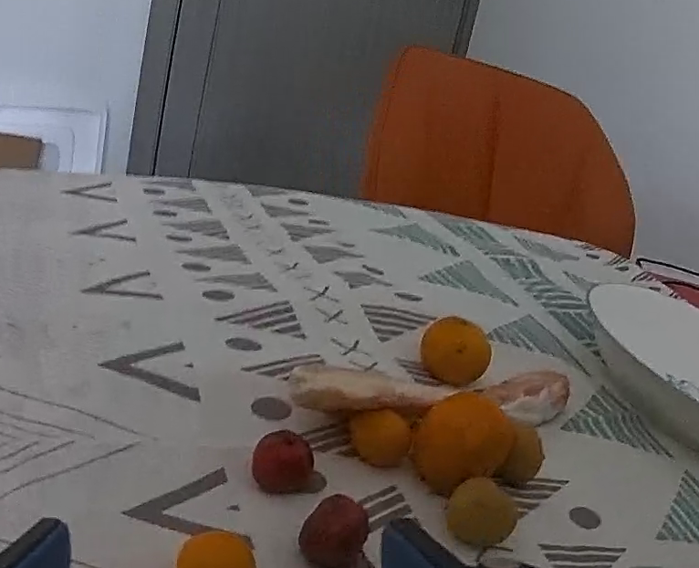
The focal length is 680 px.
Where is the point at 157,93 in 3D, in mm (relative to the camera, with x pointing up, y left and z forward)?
(493, 470, 1637)

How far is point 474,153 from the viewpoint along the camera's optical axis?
94.9 cm

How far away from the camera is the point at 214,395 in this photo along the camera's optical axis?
0.955ft

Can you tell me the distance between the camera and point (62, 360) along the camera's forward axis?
280 mm

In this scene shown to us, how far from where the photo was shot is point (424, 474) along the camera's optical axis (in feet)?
0.89

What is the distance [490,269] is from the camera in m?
0.54

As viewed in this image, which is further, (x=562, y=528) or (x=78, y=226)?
(x=78, y=226)

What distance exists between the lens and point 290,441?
25.0cm

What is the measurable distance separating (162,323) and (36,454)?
11.7 centimetres

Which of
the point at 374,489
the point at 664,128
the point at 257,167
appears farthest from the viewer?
the point at 257,167

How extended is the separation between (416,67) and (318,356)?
25.05 inches

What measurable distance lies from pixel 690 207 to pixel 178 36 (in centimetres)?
123.2

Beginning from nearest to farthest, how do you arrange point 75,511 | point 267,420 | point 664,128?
point 75,511 → point 267,420 → point 664,128

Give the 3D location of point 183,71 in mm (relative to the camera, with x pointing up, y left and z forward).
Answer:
(548, 402, 1639)

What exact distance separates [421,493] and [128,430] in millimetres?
123

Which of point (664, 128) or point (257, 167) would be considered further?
point (257, 167)

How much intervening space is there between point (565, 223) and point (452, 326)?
0.71 m

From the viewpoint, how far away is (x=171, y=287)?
372 mm

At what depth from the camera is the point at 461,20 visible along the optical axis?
1.85 meters

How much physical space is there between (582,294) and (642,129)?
895mm

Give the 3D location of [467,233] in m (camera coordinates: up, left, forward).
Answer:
(0.049, -0.112, 0.635)

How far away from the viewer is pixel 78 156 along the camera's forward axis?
5.287 ft

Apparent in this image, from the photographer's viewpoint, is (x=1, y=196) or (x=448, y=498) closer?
(x=448, y=498)
